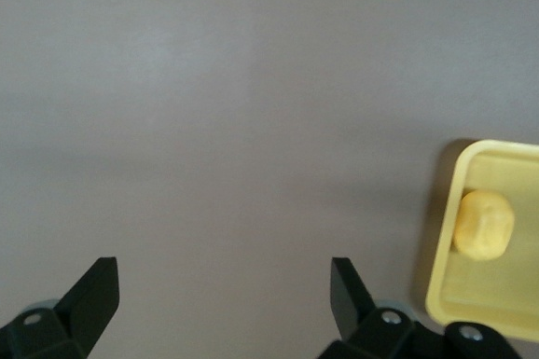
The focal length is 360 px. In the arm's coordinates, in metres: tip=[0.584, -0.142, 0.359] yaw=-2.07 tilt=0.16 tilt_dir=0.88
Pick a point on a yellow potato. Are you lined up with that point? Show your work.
Yellow potato: pixel (484, 225)
Spot straight below the gripper: (279, 173)
Gap right in the image ≈ 0.261 m
Gap up in the image ≈ -0.063 m
Image right, in the arm's axes = (cos(yaw), sin(yaw)) = (cos(-2.07), sin(-2.07)) = (-0.479, -0.878)
Image up, in the arm's axes = (-sin(yaw), cos(yaw)) = (0.878, -0.479)
Move = gap right × image right + gap up × image up = 0.261 × (-0.479, -0.878) + (-0.063) × (0.878, -0.479) = (-0.180, -0.199) m
New position = tip + move = (0.584, -0.142) + (-0.180, -0.199) = (0.404, -0.341) m
Length of the move = √((-0.180)² + (-0.199)²) = 0.268 m
Lined up (within 0.02 m)? 0.268 ≥ 0.02, so no
